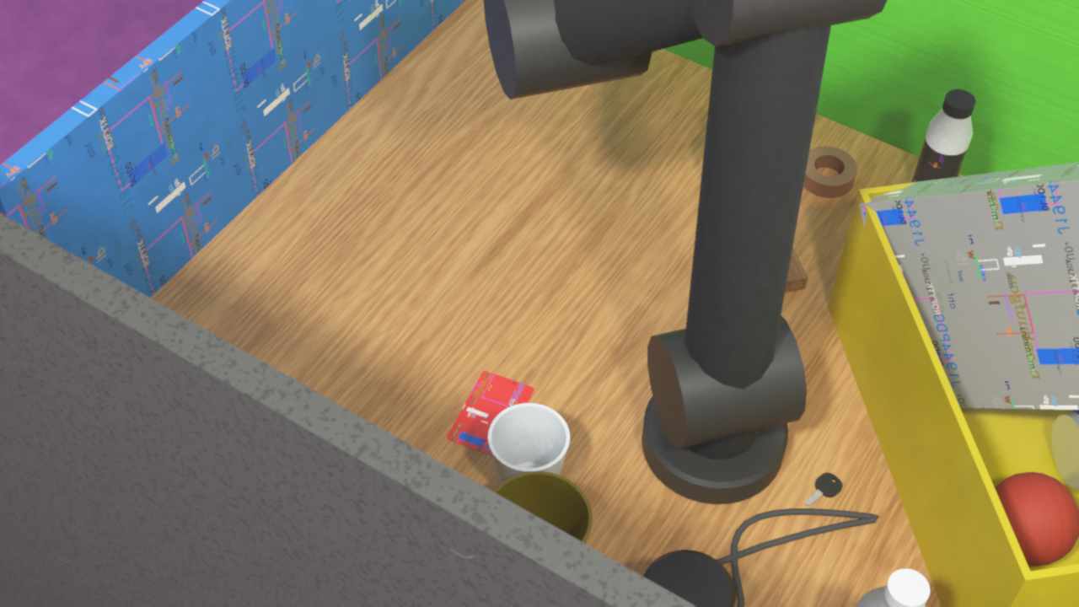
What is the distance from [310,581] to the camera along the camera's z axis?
835 mm

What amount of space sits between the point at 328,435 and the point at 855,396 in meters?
0.787

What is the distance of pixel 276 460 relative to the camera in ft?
2.427

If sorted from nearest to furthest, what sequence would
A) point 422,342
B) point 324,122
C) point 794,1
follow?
point 794,1 < point 422,342 < point 324,122

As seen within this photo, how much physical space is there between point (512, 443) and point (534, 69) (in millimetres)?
362

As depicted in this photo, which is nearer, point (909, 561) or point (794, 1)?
point (794, 1)

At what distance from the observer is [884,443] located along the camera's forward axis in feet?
4.328

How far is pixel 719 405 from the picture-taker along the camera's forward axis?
1198 millimetres

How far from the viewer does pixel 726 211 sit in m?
1.058

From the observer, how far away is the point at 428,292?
4.730 ft

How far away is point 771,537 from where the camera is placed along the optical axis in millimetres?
1269

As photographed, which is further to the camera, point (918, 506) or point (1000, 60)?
point (1000, 60)

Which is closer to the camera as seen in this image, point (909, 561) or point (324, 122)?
point (909, 561)

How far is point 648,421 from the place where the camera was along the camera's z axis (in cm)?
130.4

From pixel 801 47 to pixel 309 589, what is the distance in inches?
18.34

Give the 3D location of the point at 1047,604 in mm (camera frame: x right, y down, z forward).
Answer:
(388, 230, 1097)

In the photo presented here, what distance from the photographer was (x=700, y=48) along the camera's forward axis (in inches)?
72.54

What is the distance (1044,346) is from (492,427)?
0.474 meters

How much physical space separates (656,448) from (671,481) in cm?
3.3

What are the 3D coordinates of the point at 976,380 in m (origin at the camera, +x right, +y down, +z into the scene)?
(0.389, 0.069, 1.277)

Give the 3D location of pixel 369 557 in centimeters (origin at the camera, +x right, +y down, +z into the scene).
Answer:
(-9.0, 13.4, 75.8)

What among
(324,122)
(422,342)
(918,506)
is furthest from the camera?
(324,122)

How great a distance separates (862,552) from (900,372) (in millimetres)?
162
